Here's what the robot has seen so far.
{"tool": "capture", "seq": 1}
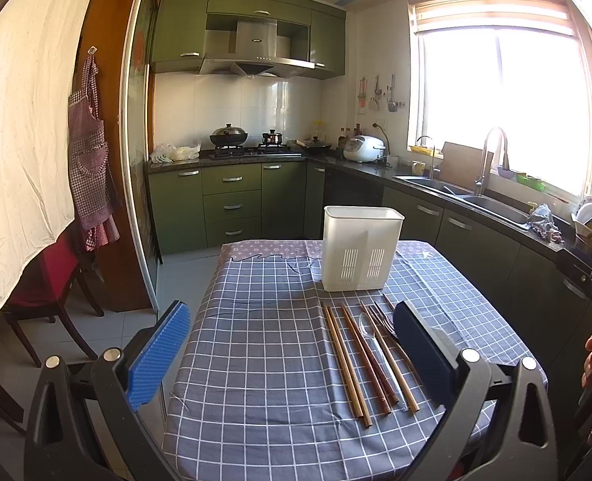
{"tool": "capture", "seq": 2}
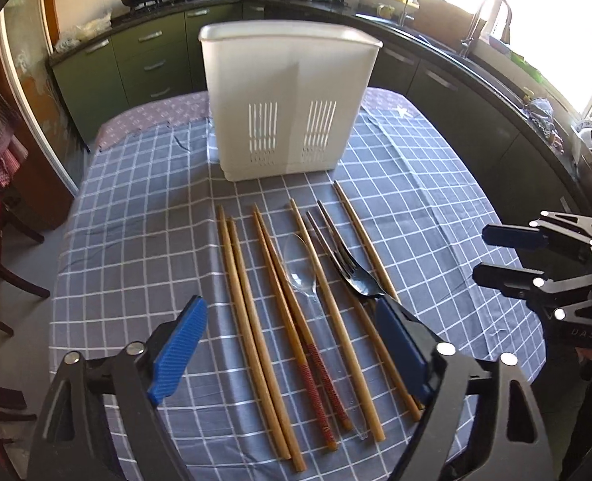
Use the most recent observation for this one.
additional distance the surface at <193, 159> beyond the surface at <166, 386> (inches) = 8
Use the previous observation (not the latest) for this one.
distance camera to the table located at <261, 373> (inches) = 12
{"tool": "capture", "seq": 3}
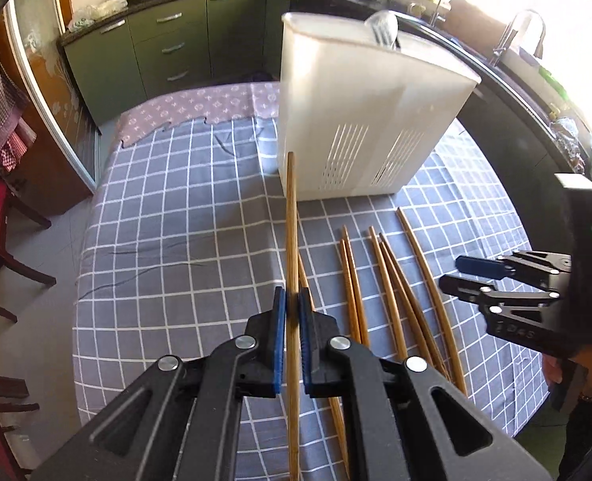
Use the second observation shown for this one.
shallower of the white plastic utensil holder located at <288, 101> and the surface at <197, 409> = surface at <197, 409>
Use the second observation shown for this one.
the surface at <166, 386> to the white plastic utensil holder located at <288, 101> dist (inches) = 8
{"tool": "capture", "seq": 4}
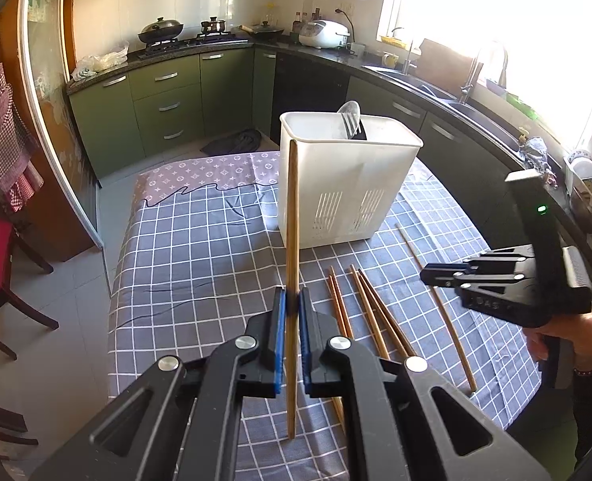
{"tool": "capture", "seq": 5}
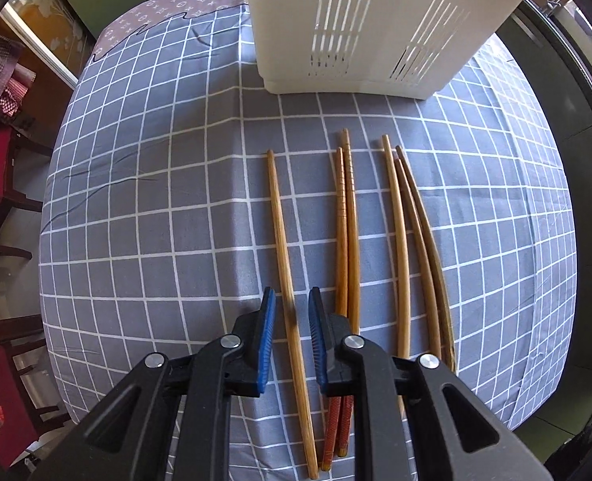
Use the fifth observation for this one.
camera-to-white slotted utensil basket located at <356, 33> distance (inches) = 4
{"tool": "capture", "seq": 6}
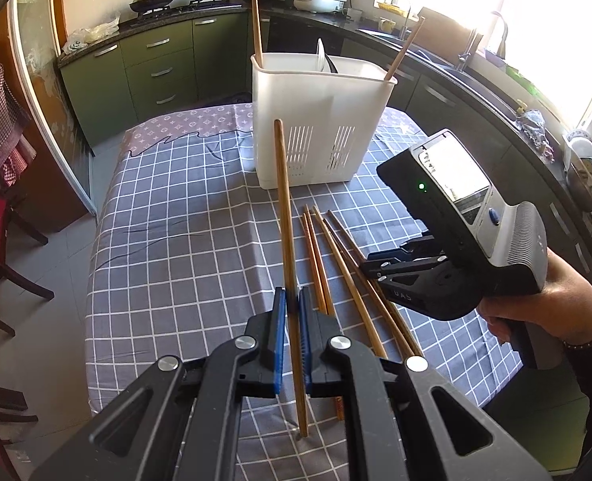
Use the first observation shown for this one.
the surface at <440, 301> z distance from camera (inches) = 17
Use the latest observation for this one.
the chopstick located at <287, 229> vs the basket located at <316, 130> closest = chopstick
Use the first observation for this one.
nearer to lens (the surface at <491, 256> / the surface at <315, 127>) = surface at <491, 256>
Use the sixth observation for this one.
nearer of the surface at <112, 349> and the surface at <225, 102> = surface at <112, 349>
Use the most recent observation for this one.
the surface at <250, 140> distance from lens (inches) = 14
